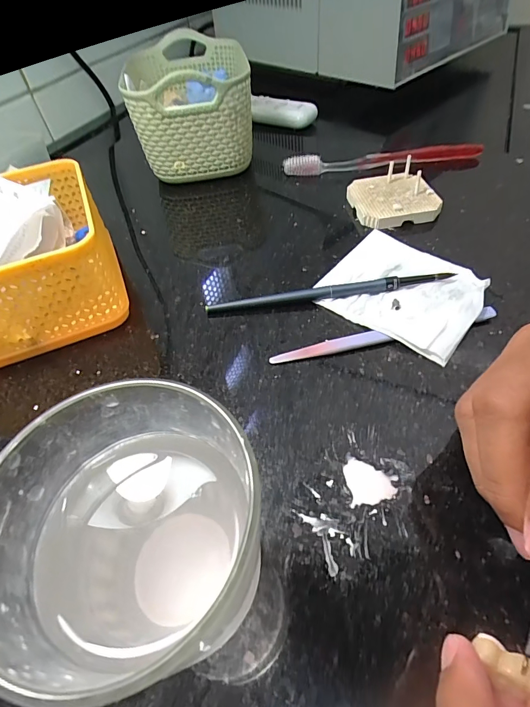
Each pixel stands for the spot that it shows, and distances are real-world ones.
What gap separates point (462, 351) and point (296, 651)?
17.2 centimetres

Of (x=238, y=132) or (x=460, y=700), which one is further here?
(x=238, y=132)

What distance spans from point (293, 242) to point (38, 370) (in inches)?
8.00

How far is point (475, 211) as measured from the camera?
311 mm

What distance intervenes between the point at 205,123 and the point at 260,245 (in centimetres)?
12.8

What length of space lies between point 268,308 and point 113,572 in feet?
0.568

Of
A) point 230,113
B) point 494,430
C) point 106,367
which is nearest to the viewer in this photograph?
point 494,430

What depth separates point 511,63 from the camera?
0.690 m

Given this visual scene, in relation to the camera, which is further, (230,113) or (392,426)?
(230,113)

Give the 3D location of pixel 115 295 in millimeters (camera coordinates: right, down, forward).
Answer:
(-96, -38, 244)

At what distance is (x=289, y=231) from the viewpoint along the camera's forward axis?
318 mm

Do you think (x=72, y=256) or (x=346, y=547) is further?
(x=72, y=256)

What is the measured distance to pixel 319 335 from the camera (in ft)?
0.779

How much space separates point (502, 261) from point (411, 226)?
73mm

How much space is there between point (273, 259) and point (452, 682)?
0.253 meters

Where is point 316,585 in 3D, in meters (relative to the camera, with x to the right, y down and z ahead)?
(0.021, 0.093, 0.152)

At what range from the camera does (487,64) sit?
632mm

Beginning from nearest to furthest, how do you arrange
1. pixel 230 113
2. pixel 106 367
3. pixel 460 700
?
pixel 460 700
pixel 106 367
pixel 230 113

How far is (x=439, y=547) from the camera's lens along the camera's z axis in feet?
0.514

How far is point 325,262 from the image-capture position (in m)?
0.284

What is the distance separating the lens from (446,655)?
4.46 inches

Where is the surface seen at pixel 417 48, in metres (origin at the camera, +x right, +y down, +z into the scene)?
(0.201, -0.403, 0.499)

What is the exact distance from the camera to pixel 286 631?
143mm
